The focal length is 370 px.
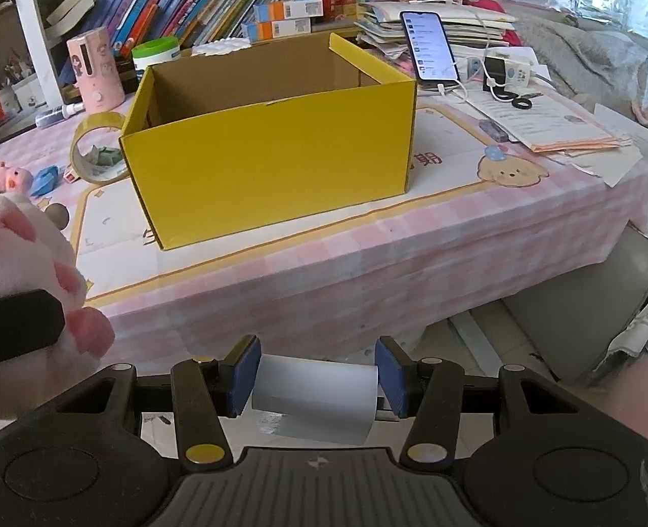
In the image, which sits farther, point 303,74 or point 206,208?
point 303,74

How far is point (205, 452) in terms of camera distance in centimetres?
5.6

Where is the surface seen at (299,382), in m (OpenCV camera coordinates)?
(-0.008, 0.041, 0.127)

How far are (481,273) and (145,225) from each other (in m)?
0.374

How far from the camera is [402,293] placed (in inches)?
15.12

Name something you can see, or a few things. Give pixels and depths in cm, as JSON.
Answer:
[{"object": "white tape roll", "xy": [316, 396], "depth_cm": 12.5}, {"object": "phone", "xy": [428, 47], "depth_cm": 55.5}]

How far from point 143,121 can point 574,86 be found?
4.382 feet

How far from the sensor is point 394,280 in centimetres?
36.4

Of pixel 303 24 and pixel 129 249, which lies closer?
pixel 129 249

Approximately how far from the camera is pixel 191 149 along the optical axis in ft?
0.883

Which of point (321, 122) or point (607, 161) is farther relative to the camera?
point (607, 161)

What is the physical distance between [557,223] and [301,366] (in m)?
0.419

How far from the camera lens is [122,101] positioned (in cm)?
62.0

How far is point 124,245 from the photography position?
1.103ft

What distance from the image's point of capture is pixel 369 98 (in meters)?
0.285

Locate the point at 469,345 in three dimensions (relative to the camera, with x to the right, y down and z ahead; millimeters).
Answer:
(444, 250, 1084)

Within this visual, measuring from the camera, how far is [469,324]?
3.721ft

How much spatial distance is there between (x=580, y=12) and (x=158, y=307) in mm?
1962
